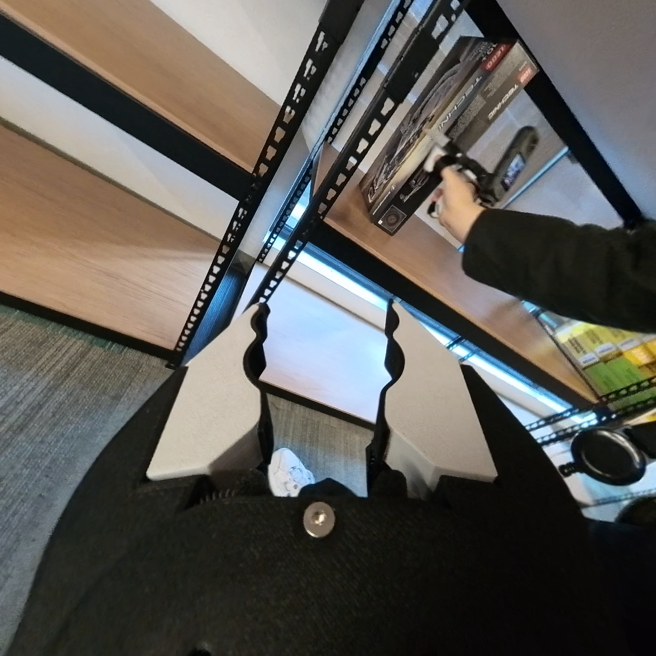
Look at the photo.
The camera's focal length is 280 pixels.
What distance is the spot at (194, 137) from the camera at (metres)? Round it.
Around 0.44 m.

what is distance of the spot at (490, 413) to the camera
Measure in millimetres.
Around 74 mm.

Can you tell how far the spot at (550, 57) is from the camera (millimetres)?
Around 745 mm.

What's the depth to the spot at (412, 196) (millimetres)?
Around 646 mm.

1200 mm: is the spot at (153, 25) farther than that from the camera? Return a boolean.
False

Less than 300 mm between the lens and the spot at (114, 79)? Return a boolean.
False

